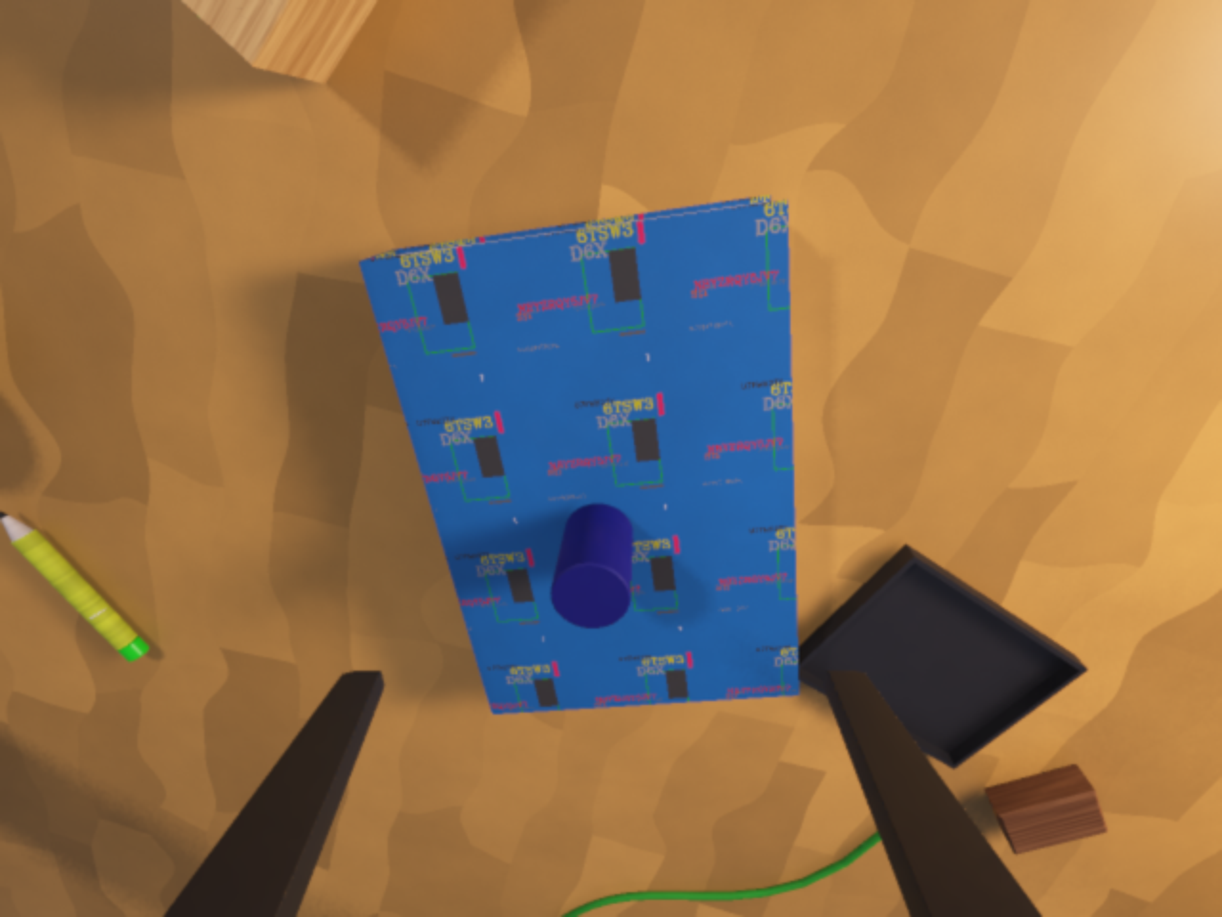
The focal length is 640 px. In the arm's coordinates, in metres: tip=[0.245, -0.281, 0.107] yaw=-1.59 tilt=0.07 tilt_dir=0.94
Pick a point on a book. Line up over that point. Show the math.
Book: at (621, 421)
Where the gripper would land: (624, 438)
Offset right in the image ~ -0.002 m
Offset up in the image ~ 0.006 m
Image right, in the arm's axes = (cos(yaw), sin(yaw)) = (cos(-1.59), sin(-1.59)) = (-0.019, -1.000)
Image up, in the arm's axes = (-sin(yaw), cos(yaw)) = (1.000, -0.019)
Move = offset right * image right + offset up * image up = -0.002 * (-0.019, -1.000) + 0.006 * (1.000, -0.019) = (0.006, 0.002) m
Target = tip + move = (0.245, -0.281) + (0.006, 0.002) = (0.251, -0.279) m
Distance to move = sqrt(0.006**2 + 0.002**2) = 0.006 m
Lined up before moving (within 0.02 m)? 0.006 < 0.02, so yes
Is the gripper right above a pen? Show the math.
Pen: at (75, 589)
Where the gripper would land: (624, 438)
Offset right in the image ~ -0.265 m
Offset up in the image ~ -0.096 m
Image right, in the arm's axes = (cos(yaw), sin(yaw)) = (cos(-1.59), sin(-1.59)) = (-0.019, -1.000)
Image up, in the arm's axes = (-sin(yaw), cos(yaw)) = (1.000, -0.019)
Move = offset right * image right + offset up * image up = -0.265 * (-0.019, -1.000) + (-0.096) * (1.000, -0.019) = (-0.091, 0.267) m
Target = tip + move = (0.245, -0.281) + (-0.091, 0.267) = (0.154, -0.014) m
Distance to move = sqrt((-0.091)**2 + 0.267**2) = 0.282 m
Lined up (within 0.02 m)? 0.282 >= 0.02, so no
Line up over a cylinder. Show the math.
Cylinder: at (594, 568)
Where the gripper would land: (624, 438)
Offset right in the image ~ -0.008 m
Offset up in the image ~ -0.029 m
Image right, in the arm's axes = (cos(yaw), sin(yaw)) = (cos(-1.59), sin(-1.59)) = (-0.019, -1.000)
Image up, in the arm's axes = (-sin(yaw), cos(yaw)) = (1.000, -0.019)
Move = offset right * image right + offset up * image up = -0.008 * (-0.019, -1.000) + (-0.029) * (1.000, -0.019) = (-0.029, 0.009) m
Target = tip + move = (0.245, -0.281) + (-0.029, 0.009) = (0.216, -0.272) m
Distance to move = sqrt((-0.029)**2 + 0.009**2) = 0.030 m
Lined up before moving (within 0.02 m)? 0.030 >= 0.02, so no
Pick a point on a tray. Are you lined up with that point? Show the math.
Tray: at (940, 656)
Where the gripper would land: (624, 438)
Offset right in the image ~ 0.150 m
Offset up in the image ~ -0.121 m
Image right, in the arm's axes = (cos(yaw), sin(yaw)) = (cos(-1.59), sin(-1.59)) = (-0.019, -1.000)
Image up, in the arm's axes = (-sin(yaw), cos(yaw)) = (1.000, -0.019)
Move = offset right * image right + offset up * image up = 0.150 * (-0.019, -1.000) + (-0.121) * (1.000, -0.019) = (-0.124, -0.148) m
Target = tip + move = (0.245, -0.281) + (-0.124, -0.148) = (0.121, -0.429) m
Distance to move = sqrt((-0.124)**2 + (-0.148)**2) = 0.193 m
Lined up (within 0.02 m)? 0.193 >= 0.02, so no
